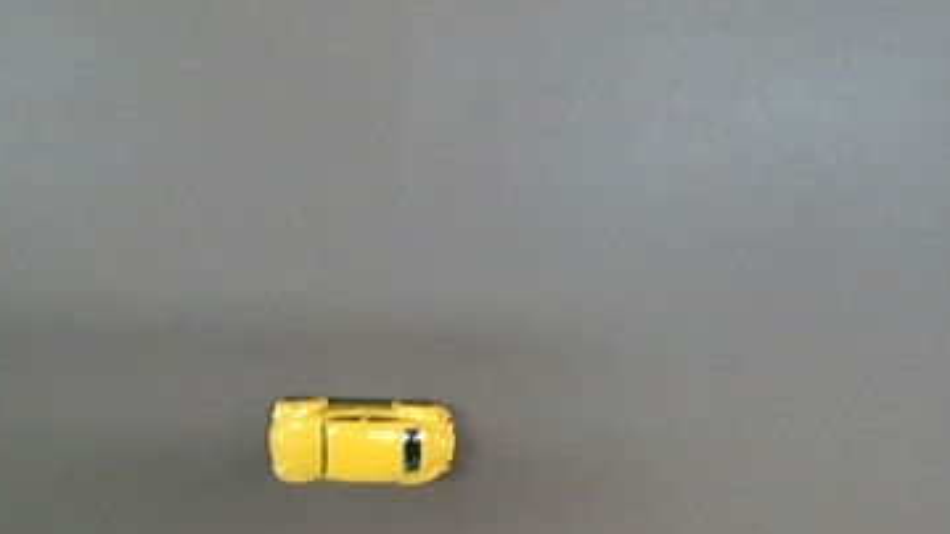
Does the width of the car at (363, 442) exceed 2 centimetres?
Yep
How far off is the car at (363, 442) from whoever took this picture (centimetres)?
It's roughly 56.8 centimetres from the lens.
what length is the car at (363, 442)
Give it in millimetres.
105 millimetres or so.
